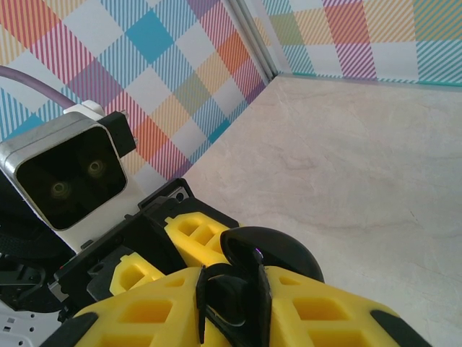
**Question:** Relative to my gripper, is the case lid at pixel (282, 253) on the left or the right?
**Answer:** right

